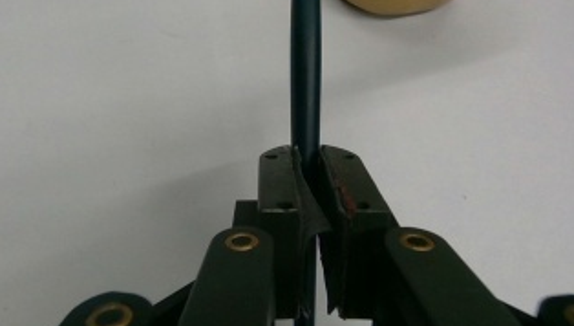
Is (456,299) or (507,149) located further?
(507,149)

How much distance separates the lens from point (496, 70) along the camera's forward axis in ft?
0.650

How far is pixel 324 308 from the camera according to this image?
11.7 cm

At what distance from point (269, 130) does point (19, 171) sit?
84mm

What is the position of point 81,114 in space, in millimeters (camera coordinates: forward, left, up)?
(133, 71, 17)

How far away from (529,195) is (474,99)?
48mm

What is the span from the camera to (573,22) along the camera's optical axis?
0.761 feet

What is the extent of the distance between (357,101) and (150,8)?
0.093 m

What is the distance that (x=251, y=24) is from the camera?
0.557 feet

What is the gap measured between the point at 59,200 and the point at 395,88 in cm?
13.8

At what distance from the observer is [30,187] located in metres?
0.119

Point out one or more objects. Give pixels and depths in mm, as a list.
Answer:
- paintbrush handle (304, 59): 89 mm

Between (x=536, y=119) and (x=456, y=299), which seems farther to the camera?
(x=536, y=119)

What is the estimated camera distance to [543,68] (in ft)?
0.683

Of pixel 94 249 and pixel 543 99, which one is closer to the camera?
pixel 94 249

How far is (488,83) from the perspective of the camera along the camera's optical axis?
193mm

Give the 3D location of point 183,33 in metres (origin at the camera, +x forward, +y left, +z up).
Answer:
(0.159, 0.042, 0.052)

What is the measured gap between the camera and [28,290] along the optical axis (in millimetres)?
107
